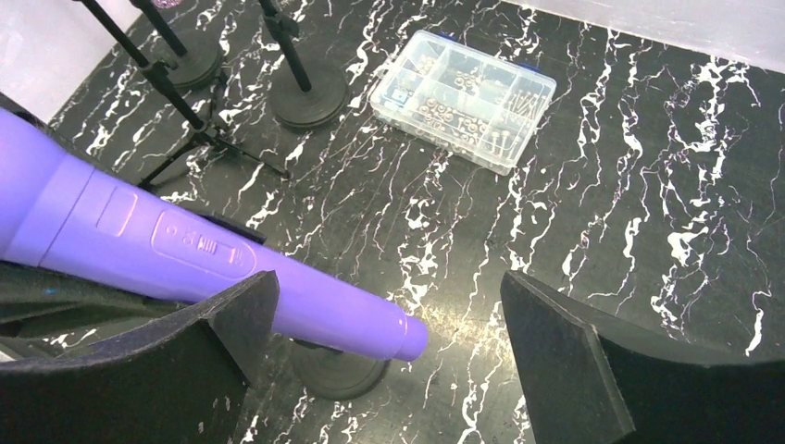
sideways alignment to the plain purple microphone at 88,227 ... 8.8 cm to the left
